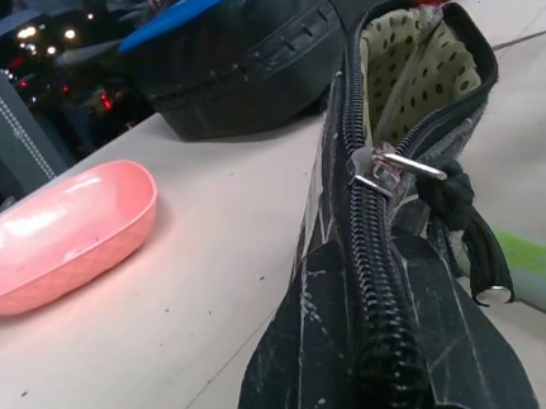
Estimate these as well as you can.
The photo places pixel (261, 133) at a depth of 44.8 centimetres.
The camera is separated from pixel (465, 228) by 10.4 centimetres.
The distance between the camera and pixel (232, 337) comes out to 24.1 centimetres.
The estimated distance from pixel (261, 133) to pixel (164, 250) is 15.5 centimetres.
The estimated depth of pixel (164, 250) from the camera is 34.0 centimetres.
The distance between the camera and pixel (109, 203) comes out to 40.0 centimetres.
